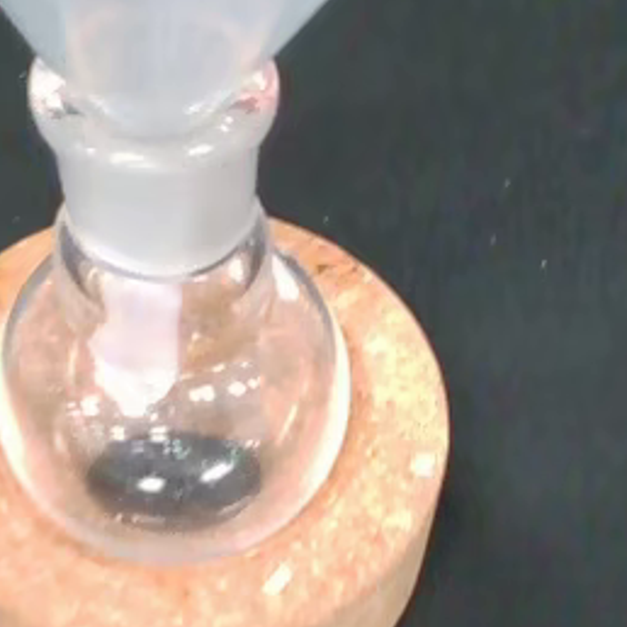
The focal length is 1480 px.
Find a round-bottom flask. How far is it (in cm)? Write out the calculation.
Location: (168, 387)
Endpoints: (12, 311), (333, 318)
Span in the image = √((333 - 12)² + (318 - 311)²) = 321 px
Real span ≈ 4.4 cm
Distance = focal length × real span / span in the image = 1480 × 4.4 / 321 = 20.3 cm
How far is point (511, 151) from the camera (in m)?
0.282
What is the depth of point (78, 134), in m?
0.155
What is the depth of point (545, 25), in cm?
30.5
